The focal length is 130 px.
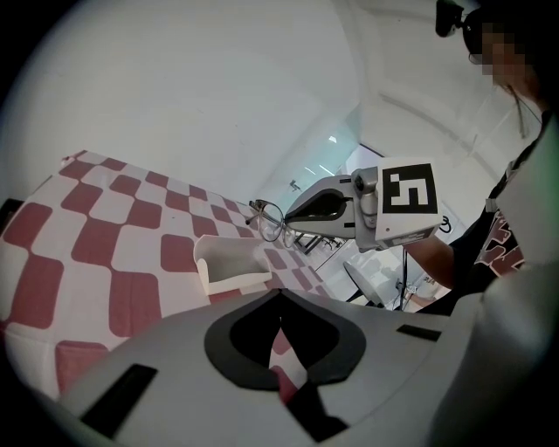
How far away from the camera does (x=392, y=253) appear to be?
5.160 feet

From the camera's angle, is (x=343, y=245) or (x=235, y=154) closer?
(x=235, y=154)

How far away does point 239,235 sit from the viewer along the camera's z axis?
1.272 feet

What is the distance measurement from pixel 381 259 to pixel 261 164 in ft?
6.80

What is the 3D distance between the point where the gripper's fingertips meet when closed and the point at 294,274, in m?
0.33

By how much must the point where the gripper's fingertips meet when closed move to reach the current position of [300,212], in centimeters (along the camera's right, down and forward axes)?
(2.6, -7.1, 8.8)

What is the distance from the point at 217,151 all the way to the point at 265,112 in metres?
0.50

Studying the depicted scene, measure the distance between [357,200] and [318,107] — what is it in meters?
1.48

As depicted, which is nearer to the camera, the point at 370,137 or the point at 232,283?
the point at 232,283

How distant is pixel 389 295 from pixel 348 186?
2347mm

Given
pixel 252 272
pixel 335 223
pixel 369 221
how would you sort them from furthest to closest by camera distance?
pixel 252 272, pixel 335 223, pixel 369 221

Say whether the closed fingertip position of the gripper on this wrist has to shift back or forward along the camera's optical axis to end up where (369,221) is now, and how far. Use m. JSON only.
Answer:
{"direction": "forward", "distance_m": 0.024}

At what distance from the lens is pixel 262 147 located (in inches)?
42.33

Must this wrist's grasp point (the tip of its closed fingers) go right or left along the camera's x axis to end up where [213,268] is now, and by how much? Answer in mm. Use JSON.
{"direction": "left", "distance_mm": 132}

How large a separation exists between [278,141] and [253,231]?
103.4 centimetres

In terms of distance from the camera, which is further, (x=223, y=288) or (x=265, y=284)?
(x=265, y=284)

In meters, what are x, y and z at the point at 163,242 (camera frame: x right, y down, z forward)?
(-0.205, 0.033, 0.192)

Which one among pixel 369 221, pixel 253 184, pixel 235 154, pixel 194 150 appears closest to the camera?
pixel 369 221

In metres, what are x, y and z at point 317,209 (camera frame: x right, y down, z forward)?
(0.061, -0.024, 0.201)

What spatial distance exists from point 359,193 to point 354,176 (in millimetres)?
26

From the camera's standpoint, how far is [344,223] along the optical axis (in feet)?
0.52

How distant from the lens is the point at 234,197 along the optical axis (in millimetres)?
1289

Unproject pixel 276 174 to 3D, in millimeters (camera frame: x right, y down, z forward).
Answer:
(-20, -547, 1387)

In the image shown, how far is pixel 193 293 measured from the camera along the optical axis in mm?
166

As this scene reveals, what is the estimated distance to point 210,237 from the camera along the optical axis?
21.8 centimetres

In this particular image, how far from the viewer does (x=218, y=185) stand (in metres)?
1.09

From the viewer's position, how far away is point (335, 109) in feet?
3.74
